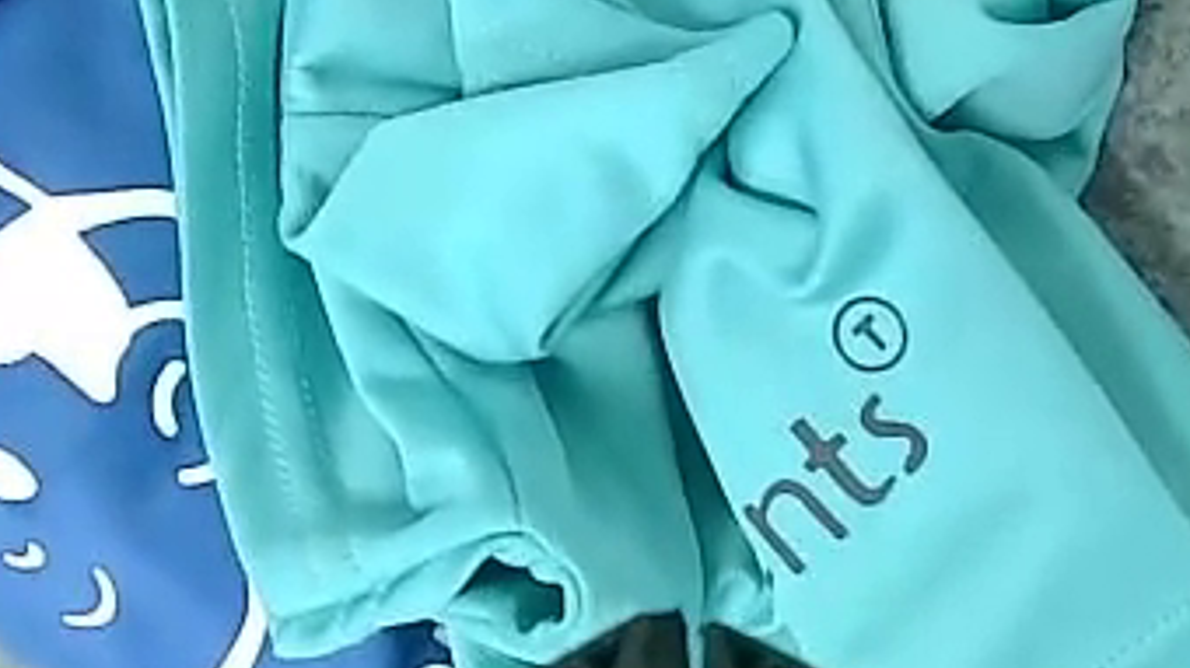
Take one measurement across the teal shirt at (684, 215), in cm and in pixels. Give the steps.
Physical span ≈ 15.0 cm
Opposite edges: (192, 355), (1115, 94)
Span in pixels = √((1115 − 192)² + (355 − 94)²) = 959 px
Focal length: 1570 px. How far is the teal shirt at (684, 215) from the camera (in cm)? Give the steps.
Depth = focal length × physical span ÷ span in pixels = 1570 × 15.0 ÷ 959 = 24.6 cm
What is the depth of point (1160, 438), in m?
0.234
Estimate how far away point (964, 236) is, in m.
0.221
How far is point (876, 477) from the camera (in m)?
0.235
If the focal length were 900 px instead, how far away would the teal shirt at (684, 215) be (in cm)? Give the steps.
Depth = focal length × physical span ÷ span in pixels = 900 × 15.0 ÷ 959 = 14.1 cm
